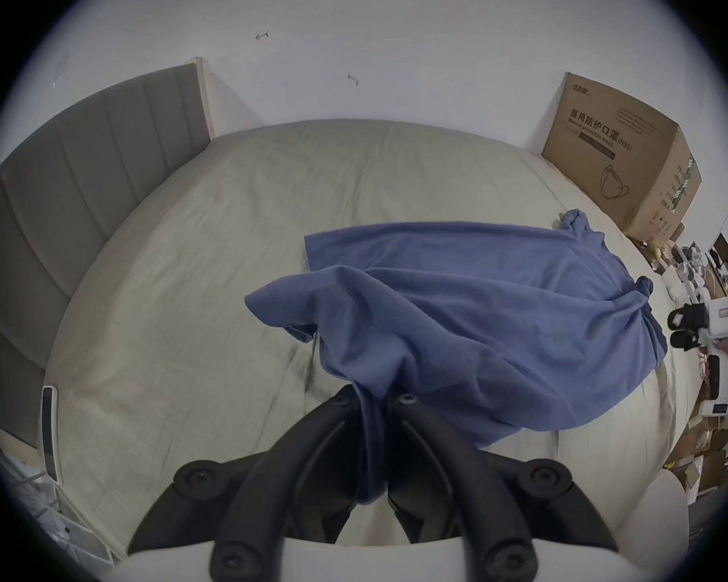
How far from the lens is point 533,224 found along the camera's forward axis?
335 millimetres

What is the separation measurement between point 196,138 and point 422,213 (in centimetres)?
85.9

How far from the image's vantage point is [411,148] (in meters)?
0.513

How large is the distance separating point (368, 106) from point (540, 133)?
32.21 inches

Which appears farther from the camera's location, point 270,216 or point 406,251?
point 270,216

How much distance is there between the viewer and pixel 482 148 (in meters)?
0.607

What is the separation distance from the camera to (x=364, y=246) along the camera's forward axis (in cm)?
25.5

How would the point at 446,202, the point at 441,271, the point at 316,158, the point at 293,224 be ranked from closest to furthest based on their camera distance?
the point at 441,271 < the point at 293,224 < the point at 446,202 < the point at 316,158

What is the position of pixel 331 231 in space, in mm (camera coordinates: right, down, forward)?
(-39, -71, 266)

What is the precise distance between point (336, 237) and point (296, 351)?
136 mm

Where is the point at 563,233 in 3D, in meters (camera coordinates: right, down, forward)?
(0.349, -0.103, 0.297)

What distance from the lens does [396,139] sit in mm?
556

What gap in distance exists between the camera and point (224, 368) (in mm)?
172

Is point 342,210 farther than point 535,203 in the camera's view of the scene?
No

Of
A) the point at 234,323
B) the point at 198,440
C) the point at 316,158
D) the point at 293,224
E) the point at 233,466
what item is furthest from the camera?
the point at 316,158

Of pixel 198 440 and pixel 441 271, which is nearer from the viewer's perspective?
pixel 198 440

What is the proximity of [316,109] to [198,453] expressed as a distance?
39.57 inches

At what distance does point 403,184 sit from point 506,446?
395 mm

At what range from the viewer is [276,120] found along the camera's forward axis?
28.04 inches

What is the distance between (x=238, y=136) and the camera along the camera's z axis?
63.6cm

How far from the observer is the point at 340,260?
24.3cm

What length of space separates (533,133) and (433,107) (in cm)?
52.0

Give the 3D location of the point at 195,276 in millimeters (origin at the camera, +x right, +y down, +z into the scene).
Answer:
(-206, -18, 234)
